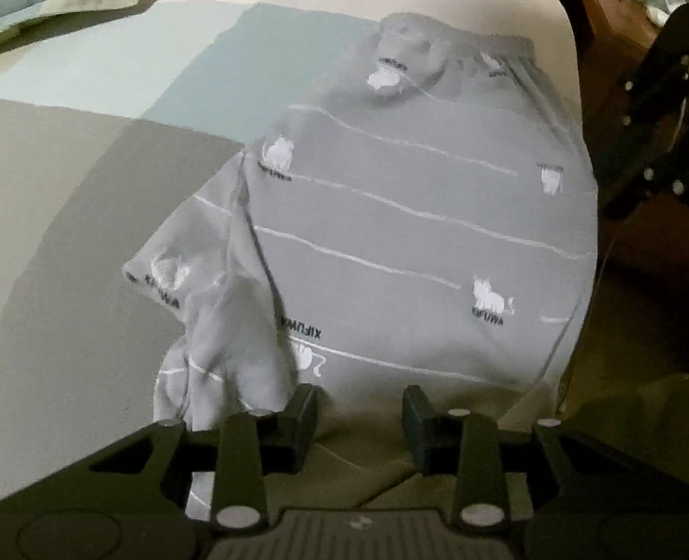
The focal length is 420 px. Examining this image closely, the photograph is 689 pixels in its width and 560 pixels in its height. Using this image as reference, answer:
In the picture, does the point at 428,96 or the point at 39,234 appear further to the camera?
the point at 428,96

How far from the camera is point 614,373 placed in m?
0.639

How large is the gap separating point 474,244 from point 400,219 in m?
0.039

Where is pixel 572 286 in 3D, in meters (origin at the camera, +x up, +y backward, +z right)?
(-0.002, -0.188, 0.116)

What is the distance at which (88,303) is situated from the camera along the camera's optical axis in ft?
0.586

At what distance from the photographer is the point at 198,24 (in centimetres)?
29.5

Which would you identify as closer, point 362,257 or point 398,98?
point 362,257

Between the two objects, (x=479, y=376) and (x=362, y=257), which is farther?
(x=362, y=257)

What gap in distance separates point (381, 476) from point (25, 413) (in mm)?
172

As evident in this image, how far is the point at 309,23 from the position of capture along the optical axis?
0.965ft

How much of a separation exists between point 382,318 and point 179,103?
7.79 inches

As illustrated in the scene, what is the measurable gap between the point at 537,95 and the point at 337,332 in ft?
0.742

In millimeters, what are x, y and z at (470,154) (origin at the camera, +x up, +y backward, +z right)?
(73, -226, 73)

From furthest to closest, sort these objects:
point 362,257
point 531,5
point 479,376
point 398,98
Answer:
point 531,5 → point 398,98 → point 362,257 → point 479,376

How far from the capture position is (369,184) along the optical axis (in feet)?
0.689

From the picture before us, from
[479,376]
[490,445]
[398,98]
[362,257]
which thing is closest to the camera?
[490,445]

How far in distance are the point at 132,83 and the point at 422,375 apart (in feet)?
0.928

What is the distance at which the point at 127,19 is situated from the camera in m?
0.309

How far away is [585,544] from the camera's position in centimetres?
4.6

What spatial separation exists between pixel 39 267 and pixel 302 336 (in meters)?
0.158

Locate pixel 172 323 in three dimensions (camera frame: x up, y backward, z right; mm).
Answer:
(-19, -177, -78)

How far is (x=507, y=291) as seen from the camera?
0.608 ft

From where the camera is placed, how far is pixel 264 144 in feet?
0.701
